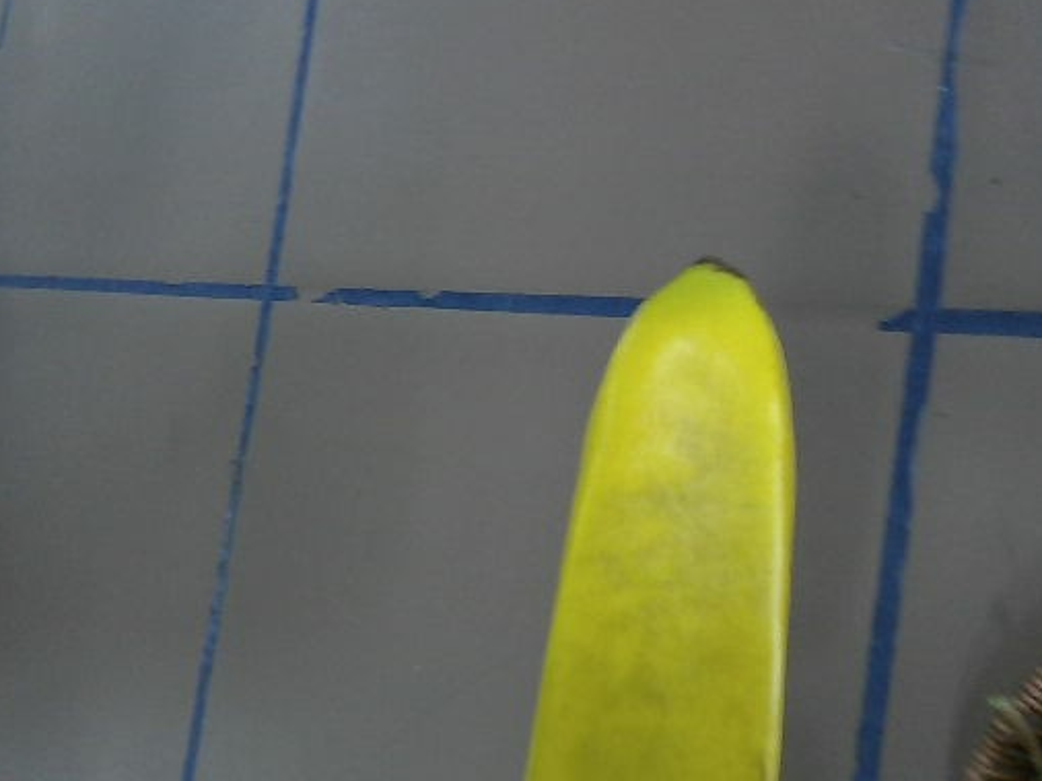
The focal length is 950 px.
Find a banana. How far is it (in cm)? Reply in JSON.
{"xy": [653, 759], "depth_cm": 13.6}
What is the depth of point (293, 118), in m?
0.614
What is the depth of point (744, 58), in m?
0.448
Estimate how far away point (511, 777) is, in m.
0.468
